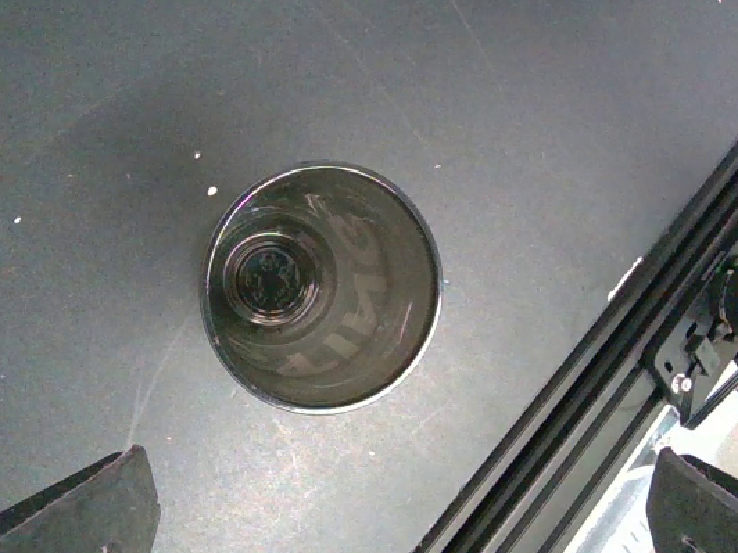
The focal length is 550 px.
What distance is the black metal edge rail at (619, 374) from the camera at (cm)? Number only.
37.5
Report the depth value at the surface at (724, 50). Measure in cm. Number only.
41.3
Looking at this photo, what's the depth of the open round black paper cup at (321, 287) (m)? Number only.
0.280
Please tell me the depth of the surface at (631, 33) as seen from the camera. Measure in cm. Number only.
37.2
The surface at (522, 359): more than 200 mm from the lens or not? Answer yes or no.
Yes.
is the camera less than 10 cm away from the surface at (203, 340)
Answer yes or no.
No.
